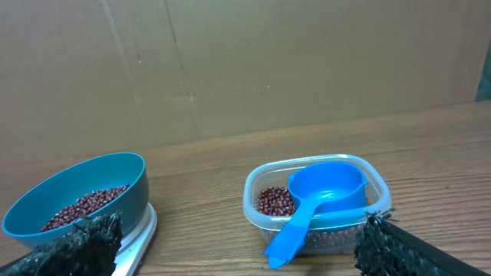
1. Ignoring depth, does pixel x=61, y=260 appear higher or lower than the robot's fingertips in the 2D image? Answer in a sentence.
Pixel x=61, y=260 is lower in the 2D image.
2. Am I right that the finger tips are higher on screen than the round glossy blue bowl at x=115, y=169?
No.
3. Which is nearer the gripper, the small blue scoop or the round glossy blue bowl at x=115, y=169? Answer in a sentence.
The closer one is the small blue scoop.
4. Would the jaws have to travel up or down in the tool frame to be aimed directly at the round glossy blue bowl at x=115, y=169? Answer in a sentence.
Go down.
